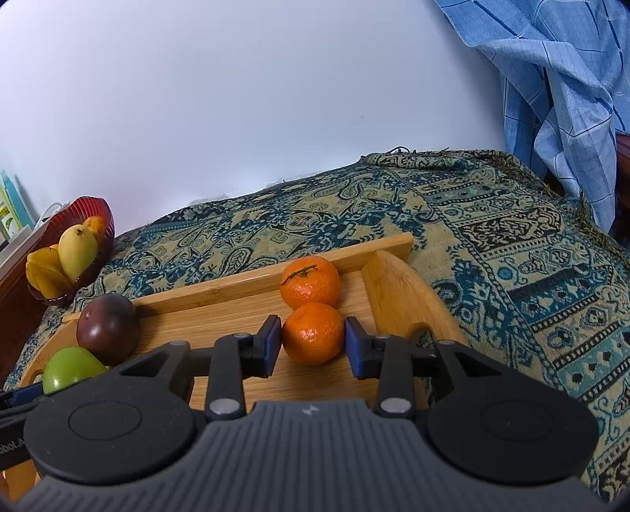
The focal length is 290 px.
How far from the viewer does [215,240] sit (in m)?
0.343

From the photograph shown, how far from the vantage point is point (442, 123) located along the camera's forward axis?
1.596 feet

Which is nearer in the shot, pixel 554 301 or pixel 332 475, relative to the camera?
pixel 332 475

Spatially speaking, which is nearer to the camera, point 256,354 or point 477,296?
point 256,354

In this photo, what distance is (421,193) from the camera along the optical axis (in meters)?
0.314

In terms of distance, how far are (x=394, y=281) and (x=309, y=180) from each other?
1.071 feet

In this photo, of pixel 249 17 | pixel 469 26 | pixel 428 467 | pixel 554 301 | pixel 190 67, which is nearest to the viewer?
pixel 428 467

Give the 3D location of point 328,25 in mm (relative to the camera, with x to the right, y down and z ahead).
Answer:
(27, -384, 389)

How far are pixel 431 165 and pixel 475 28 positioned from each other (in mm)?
267

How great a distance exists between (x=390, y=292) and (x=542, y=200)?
231mm

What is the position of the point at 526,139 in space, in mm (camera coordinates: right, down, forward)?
(405, -212, 417)

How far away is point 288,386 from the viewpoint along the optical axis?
0.507 ft

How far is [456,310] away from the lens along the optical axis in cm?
17.0

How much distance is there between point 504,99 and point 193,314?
1.944 ft

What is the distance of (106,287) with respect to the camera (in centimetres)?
31.3

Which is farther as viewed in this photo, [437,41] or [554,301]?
[437,41]

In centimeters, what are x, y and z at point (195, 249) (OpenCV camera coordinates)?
(-14.3, -0.2, 34.0)

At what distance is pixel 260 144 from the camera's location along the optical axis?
508mm

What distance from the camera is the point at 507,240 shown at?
0.208m

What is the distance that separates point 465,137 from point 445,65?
0.151 meters

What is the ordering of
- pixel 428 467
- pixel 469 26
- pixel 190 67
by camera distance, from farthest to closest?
pixel 190 67, pixel 469 26, pixel 428 467

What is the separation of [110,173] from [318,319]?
615 millimetres

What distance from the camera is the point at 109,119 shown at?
1.480 feet
